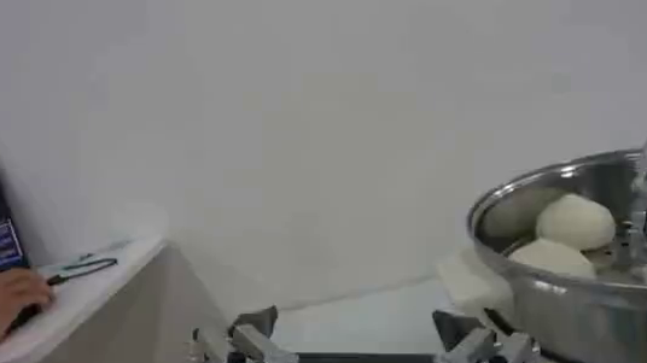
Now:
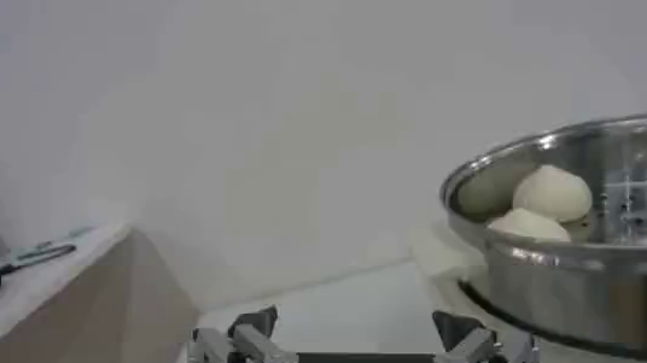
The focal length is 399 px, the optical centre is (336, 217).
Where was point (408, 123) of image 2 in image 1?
[433, 146]
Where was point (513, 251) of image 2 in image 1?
[535, 282]
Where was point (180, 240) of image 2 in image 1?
[212, 254]
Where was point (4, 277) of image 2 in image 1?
[53, 288]
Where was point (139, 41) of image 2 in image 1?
[180, 69]
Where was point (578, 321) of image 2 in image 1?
[598, 351]
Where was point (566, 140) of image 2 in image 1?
[590, 168]
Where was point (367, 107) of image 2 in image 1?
[393, 131]
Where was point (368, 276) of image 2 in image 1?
[392, 293]
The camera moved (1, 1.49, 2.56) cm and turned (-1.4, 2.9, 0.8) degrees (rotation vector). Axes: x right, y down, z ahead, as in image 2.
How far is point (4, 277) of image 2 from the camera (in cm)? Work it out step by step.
In image 1: (53, 288)
Lens distortion: small
Corrected for the turn = (53, 288) rotated by (1.4, -2.9, -0.8) degrees = (24, 285)
Disparity in x = 24 − 4 = 20 px
Pixels from centre = 24 − 336 = -312 px
Depth = (focal length × move right − pixels from centre × move ahead) ÷ disparity = (399 × 1 − (-312) × 2.56) ÷ 20 = (399 − (-798.72)) ÷ 20 = 1197.72 ÷ 20 = 59.9 cm
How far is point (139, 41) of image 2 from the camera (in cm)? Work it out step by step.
In image 1: (180, 69)
Lens distortion: small
Corrected for the turn = (180, 69) rotated by (1.4, -2.9, -0.8) degrees = (152, 57)
Disparity in y = 57 − 41 = 16 px
Pixels from centre = 57 − 217 = -160 px
Depth = (focal length × move down − pixels from centre × move ahead) ÷ disparity = (399 × 1.49 − (-160) × 2.56) ÷ 16 = (594.51 − (-409.6)) ÷ 16 = 1004.11 ÷ 16 = 62.8 cm
